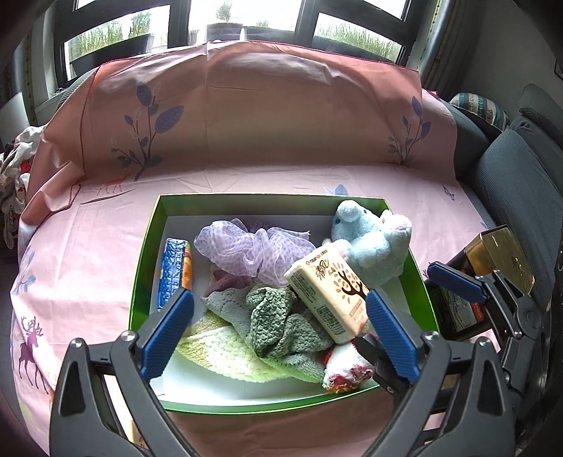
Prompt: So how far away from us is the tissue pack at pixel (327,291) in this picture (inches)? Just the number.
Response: 5.8

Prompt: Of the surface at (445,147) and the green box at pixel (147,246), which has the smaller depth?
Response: green box at pixel (147,246)

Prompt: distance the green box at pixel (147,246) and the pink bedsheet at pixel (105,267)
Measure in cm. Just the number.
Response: 11.2

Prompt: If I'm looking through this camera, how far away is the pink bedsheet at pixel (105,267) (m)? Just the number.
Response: 0.204

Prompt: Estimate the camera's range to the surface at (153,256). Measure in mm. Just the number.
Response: 184

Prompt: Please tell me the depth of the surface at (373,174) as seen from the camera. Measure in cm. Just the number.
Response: 40.9

